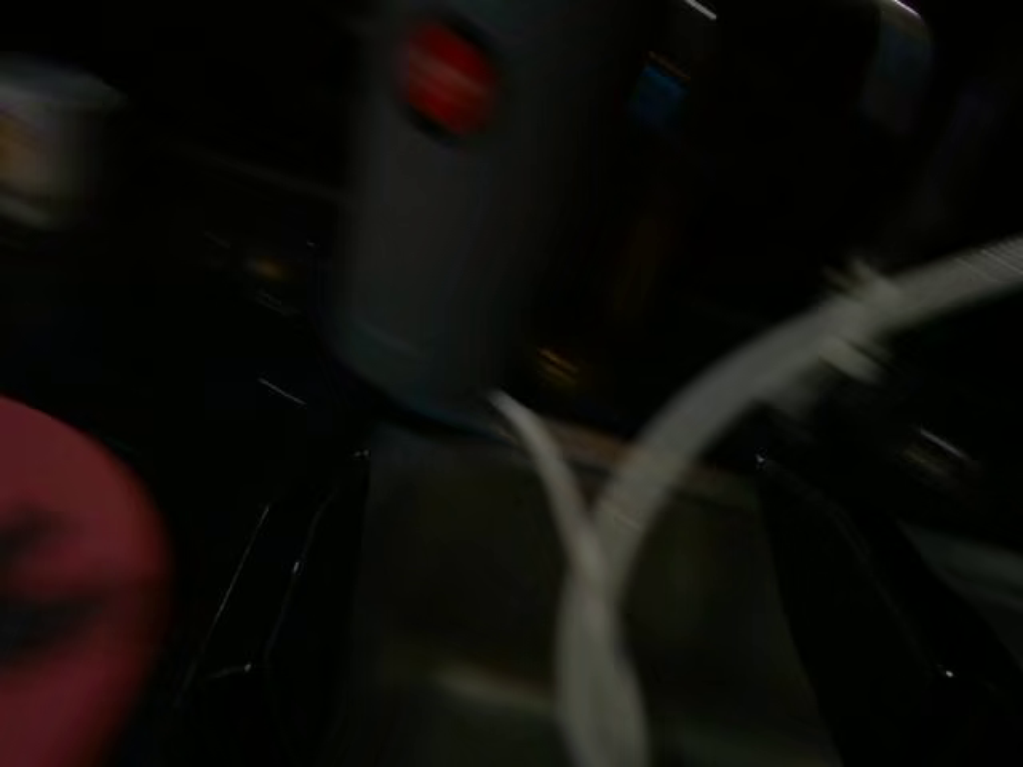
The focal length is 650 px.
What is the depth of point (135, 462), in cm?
25.4
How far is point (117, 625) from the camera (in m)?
0.179
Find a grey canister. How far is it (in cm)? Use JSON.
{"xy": [456, 192], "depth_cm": 29.9}
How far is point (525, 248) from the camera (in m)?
0.323
